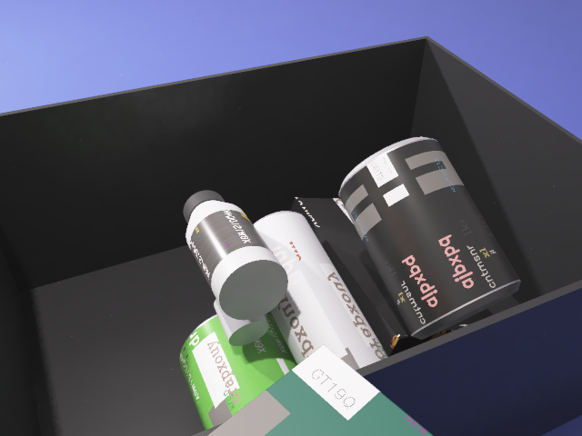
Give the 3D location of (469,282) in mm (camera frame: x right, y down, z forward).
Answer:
(100, 36, 332)

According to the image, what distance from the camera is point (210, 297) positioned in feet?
1.718

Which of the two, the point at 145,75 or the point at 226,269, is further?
the point at 145,75

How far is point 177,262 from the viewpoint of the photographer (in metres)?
0.556

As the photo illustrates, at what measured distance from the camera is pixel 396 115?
1.925ft

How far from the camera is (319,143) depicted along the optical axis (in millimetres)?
567

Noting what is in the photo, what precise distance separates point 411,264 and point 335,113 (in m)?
0.243

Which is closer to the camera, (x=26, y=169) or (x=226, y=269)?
(x=226, y=269)

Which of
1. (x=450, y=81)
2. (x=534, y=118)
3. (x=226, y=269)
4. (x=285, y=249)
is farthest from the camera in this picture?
(x=450, y=81)

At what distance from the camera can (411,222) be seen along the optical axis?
34.7 centimetres

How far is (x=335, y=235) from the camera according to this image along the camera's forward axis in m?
0.455

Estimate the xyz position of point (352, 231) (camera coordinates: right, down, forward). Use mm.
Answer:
(48, 10, 469)

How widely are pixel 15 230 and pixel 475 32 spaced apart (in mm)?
786

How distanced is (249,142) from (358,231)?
18.6cm

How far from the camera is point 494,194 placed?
513 millimetres

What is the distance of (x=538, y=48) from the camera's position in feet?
3.071

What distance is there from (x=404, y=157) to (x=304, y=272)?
0.323 ft

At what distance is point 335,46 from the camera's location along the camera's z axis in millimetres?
928

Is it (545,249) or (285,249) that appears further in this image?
(545,249)

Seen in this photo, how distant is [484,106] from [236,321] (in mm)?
278

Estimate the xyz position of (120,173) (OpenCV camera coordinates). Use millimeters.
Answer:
(-140, -36, 498)

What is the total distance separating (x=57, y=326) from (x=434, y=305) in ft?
1.045

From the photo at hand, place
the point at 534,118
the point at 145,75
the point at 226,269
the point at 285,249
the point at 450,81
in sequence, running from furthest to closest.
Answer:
the point at 145,75 → the point at 450,81 → the point at 534,118 → the point at 285,249 → the point at 226,269
